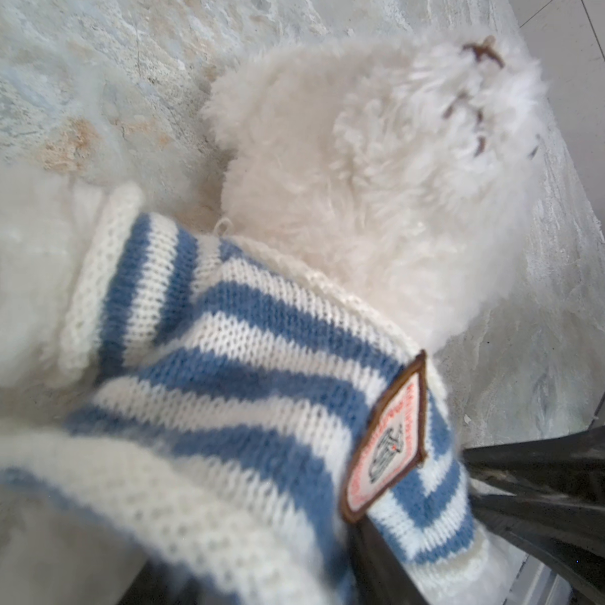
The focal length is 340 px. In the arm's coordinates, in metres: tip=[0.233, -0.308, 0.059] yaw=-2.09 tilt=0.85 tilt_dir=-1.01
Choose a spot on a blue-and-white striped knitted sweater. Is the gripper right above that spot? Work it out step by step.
Blue-and-white striped knitted sweater: pixel (224, 345)
Going straight down, the gripper lands at: (204, 484)
Offset right in the picture ≈ -0.021 m (as if seen from straight overhead; perspective puts the point's pixel right of the landing spot)
Offset up in the picture ≈ 0.040 m
Picture right, in the arm's axes = (cos(yaw), sin(yaw)) = (cos(-2.09), sin(-2.09)) = (-0.496, -0.868)
Picture up, in the arm's axes = (-sin(yaw), cos(yaw)) = (0.868, -0.496)
Move = offset right × picture right + offset up × picture up = -0.021 × (-0.496, -0.868) + 0.040 × (0.868, -0.496) = (0.045, -0.002) m
New position = tip + move = (0.233, -0.308) + (0.045, -0.002) = (0.278, -0.310) m
Length of the move = √(0.045² + (-0.002)²) = 0.045 m
Lined up (within 0.02 m)? 0.045 ≥ 0.02, so no
